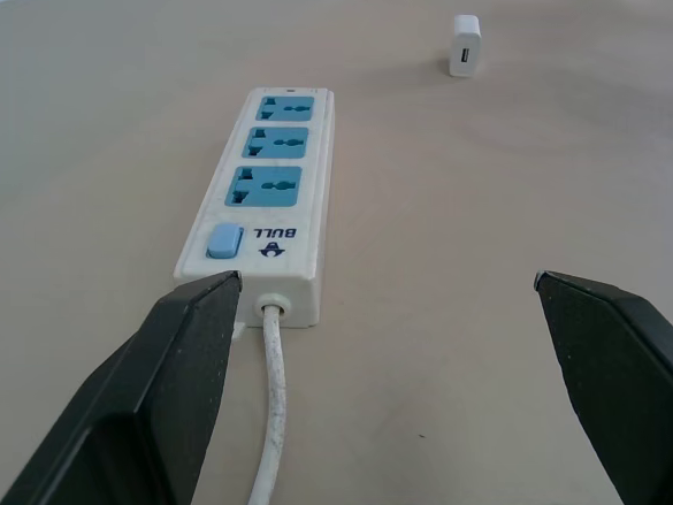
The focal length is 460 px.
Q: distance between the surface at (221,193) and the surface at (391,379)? About 11.2 centimeters.
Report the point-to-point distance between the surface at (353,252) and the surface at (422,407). About 8.9 centimeters.
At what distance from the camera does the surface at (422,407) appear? About 17.2 centimeters.
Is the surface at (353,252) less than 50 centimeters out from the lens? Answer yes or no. Yes.
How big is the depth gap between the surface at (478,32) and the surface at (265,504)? About 21.1 centimeters.
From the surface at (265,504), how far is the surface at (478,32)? About 35.9 centimeters.
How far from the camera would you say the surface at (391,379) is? About 18.1 centimeters.
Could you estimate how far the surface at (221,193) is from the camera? About 21.0 centimeters.
